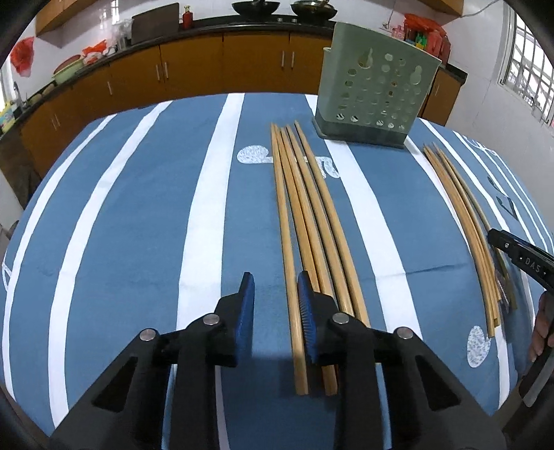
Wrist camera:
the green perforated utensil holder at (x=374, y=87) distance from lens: 17.9 cm
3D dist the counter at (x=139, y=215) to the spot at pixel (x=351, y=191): 18.9 cm
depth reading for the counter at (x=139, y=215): 15.5 cm
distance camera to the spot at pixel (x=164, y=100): 106.3 cm
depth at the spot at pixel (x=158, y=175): 18.5 cm
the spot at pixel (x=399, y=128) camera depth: 22.4 cm
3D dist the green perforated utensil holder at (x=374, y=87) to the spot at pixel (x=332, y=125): 7.0 cm
